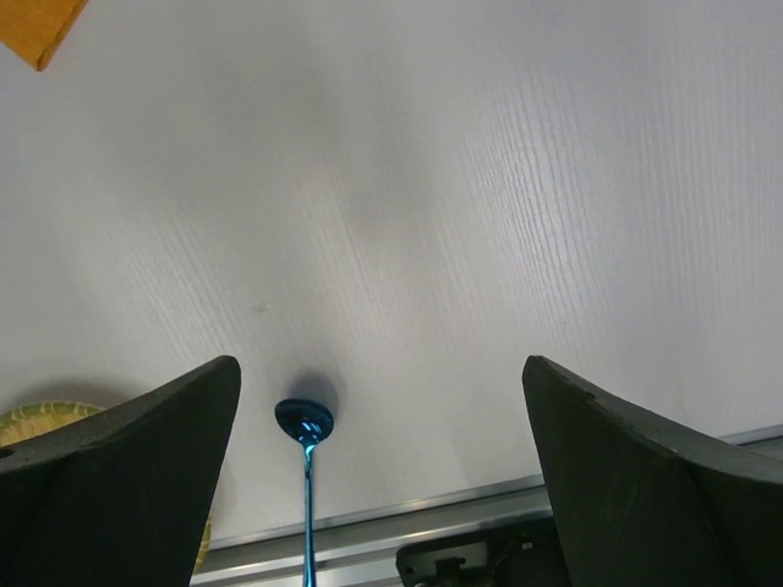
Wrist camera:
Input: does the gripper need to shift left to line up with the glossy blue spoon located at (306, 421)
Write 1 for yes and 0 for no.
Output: 1
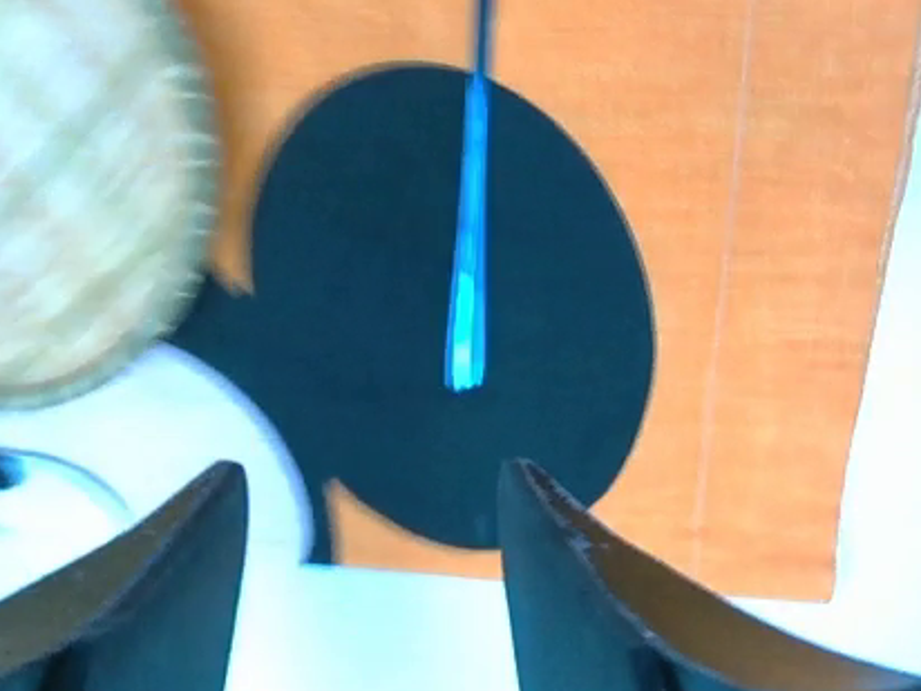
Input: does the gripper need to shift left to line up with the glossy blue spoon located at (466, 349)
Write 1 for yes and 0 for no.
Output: 0
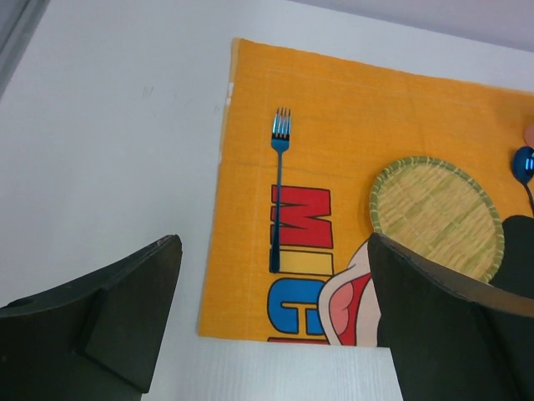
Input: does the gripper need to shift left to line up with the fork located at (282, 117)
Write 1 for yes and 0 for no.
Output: 0
